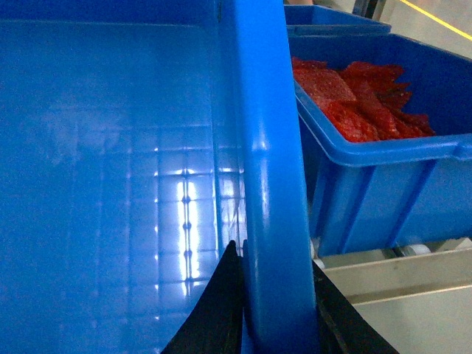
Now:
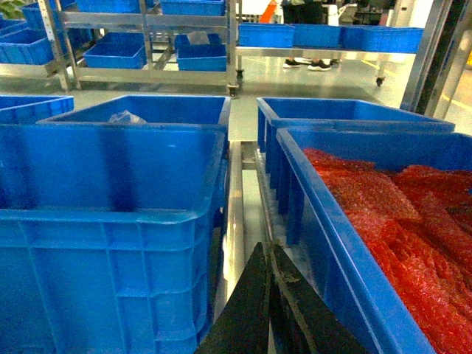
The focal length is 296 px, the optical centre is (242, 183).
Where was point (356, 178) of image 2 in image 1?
[312, 75]
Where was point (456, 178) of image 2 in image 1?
[386, 71]
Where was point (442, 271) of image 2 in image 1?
[365, 130]
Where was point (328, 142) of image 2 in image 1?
[290, 46]
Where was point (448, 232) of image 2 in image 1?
[373, 108]
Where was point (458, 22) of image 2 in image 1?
out of view
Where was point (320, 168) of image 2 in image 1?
hidden
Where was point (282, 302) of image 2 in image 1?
on the gripper
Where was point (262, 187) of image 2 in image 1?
hidden
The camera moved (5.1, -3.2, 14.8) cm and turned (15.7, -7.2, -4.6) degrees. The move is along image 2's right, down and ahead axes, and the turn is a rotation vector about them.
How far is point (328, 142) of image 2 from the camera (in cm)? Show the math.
Same point in image 1: (290, 46)
Lens distortion: small
With the camera's turn undone = (290, 46) rotated by (-15.7, 7.2, 4.6) degrees = (331, 138)
Shift in y = 138 - 142 = -4 px, too small to triangulate
Depth ≈ 55.4 cm
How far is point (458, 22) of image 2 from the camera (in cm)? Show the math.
Same point in image 1: out of view, so can't triangulate
Depth ≈ 69.2 cm
